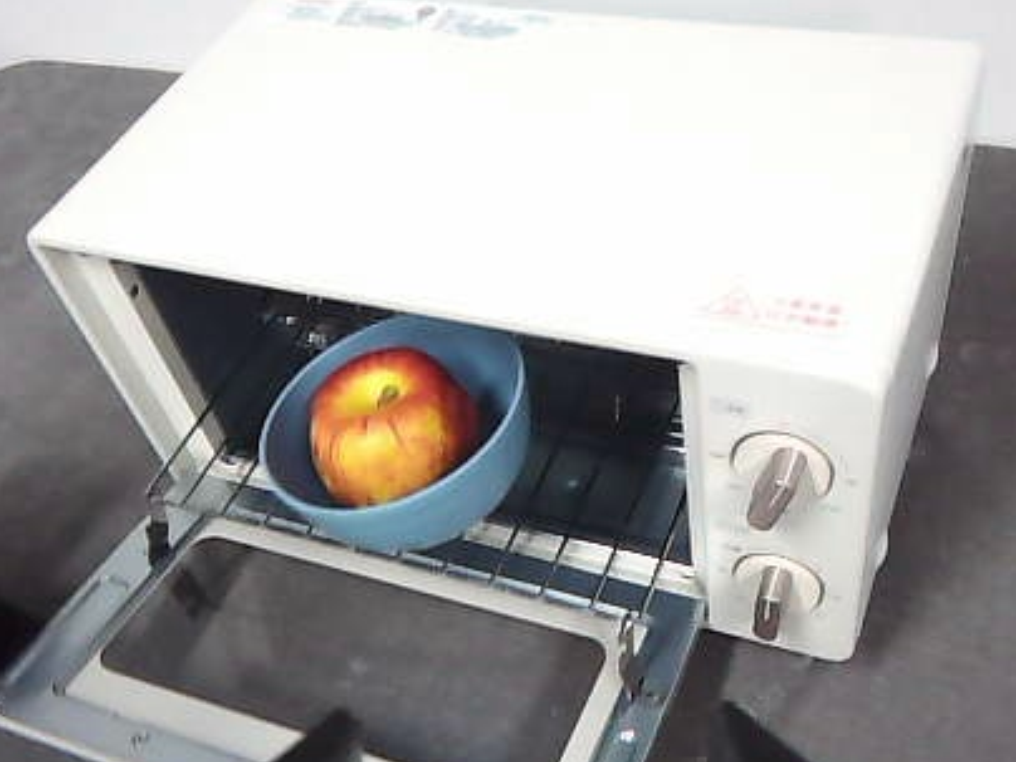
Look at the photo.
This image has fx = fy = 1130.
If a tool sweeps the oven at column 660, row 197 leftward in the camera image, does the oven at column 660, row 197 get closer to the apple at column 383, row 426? yes
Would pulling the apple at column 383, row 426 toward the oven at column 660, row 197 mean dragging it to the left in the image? no
